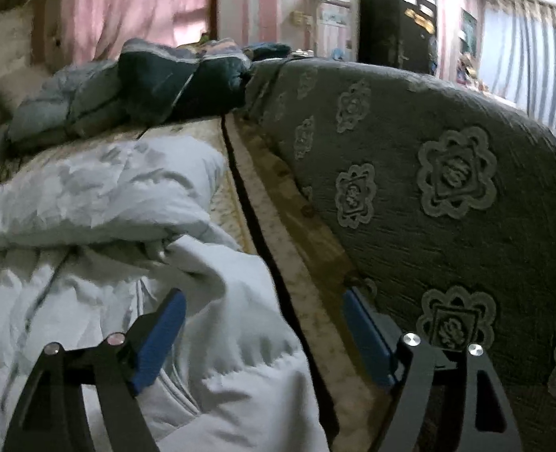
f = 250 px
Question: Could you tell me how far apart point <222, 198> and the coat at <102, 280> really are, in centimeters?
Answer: 25.0 cm.

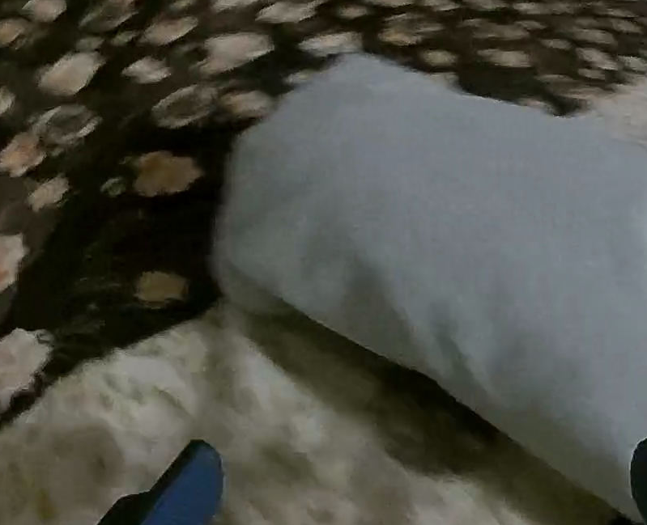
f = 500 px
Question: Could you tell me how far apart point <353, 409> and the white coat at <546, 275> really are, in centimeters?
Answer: 8.1 cm.

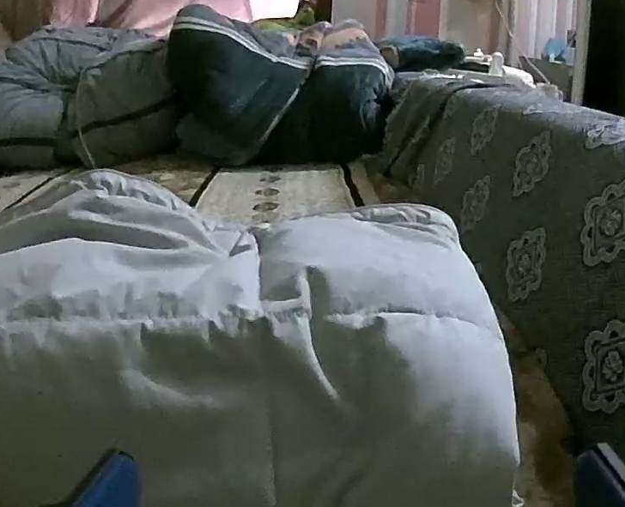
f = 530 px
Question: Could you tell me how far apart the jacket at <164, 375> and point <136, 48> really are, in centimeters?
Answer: 137.6 cm.

